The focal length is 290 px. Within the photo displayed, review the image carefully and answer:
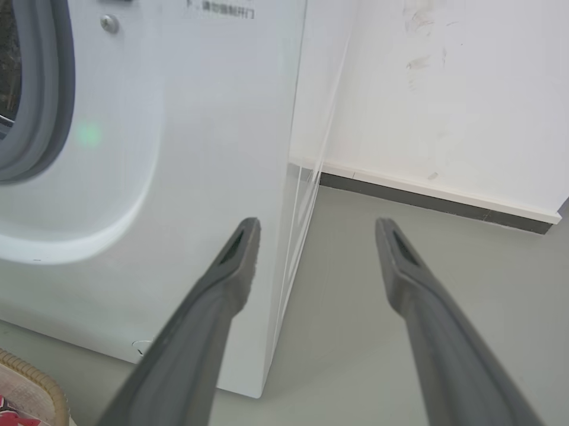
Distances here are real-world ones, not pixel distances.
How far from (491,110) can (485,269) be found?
1.261ft

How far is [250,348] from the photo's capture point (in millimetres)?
313

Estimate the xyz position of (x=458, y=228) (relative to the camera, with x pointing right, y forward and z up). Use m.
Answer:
(0.486, 0.775, -0.042)

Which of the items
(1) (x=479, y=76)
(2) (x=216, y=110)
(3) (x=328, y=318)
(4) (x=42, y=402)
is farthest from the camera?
(1) (x=479, y=76)

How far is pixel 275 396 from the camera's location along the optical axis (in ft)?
1.440

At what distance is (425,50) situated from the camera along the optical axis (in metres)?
0.612

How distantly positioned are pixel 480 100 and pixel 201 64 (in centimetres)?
73.1

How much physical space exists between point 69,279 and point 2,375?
0.147m

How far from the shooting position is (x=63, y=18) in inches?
6.38

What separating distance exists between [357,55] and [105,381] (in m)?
0.774

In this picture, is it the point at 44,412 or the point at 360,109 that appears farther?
the point at 360,109

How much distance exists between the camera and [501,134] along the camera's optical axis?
66.5 centimetres

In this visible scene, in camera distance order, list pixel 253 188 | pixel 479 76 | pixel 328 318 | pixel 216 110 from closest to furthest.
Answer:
pixel 216 110 < pixel 253 188 < pixel 328 318 < pixel 479 76

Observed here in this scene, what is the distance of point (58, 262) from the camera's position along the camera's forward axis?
28.8 centimetres

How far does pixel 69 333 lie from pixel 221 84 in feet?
1.447

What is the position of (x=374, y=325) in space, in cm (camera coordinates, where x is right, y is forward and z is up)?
(17.0, 53.9, -21.3)

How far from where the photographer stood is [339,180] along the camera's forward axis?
86.2cm

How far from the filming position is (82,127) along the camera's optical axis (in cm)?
20.5

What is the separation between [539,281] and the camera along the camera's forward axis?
64.6cm

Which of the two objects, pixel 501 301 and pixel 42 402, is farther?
pixel 501 301

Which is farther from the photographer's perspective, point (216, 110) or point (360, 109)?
point (360, 109)

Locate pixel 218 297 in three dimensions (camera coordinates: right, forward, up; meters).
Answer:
(-0.017, 0.079, -0.022)

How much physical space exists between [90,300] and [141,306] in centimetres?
6.4
